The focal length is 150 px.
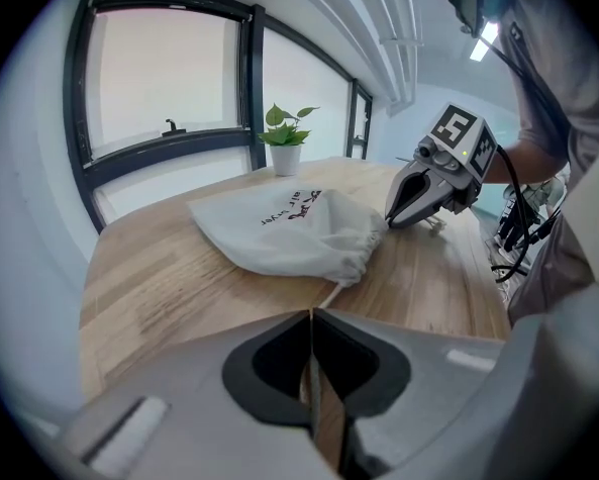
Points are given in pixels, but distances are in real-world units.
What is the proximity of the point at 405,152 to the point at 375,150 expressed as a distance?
2.451ft

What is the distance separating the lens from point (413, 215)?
0.574 ft

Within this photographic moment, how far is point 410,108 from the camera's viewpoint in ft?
6.802

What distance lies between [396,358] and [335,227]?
0.157 meters

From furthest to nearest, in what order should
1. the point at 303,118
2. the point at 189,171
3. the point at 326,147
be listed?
1. the point at 326,147
2. the point at 303,118
3. the point at 189,171

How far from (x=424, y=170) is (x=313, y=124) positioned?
56.29 inches

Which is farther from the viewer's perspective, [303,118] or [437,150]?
[303,118]

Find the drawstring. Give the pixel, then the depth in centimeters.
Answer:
(331, 297), 12.4 centimeters

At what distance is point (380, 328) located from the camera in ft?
0.224

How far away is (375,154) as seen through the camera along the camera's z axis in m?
2.457

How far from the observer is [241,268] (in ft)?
0.512

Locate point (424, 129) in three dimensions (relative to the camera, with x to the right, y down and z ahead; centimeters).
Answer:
(246.7, -219.5, 204.2)

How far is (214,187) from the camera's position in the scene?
1.298ft

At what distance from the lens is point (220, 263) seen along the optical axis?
0.159 m

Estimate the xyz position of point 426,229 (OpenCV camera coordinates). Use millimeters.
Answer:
(217, -16, 211)

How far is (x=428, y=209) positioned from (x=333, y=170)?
477 mm

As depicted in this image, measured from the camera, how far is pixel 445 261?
150 millimetres
